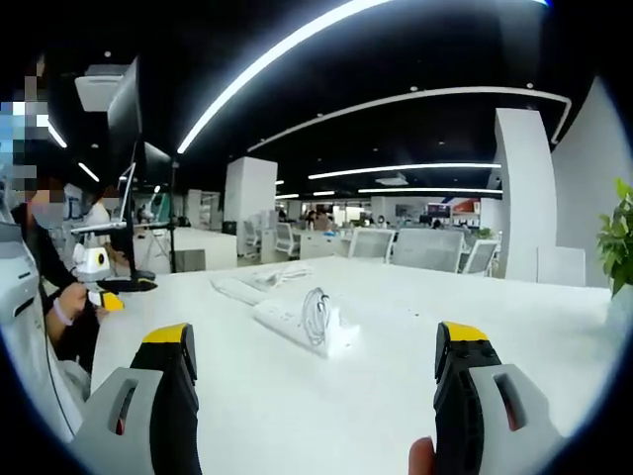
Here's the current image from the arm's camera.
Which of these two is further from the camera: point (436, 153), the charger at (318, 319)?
Point (436, 153)
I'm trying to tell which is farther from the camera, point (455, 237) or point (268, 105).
Point (268, 105)
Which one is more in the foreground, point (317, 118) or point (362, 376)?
Point (362, 376)
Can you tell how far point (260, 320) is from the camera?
0.39 m
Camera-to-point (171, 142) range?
3.60 m
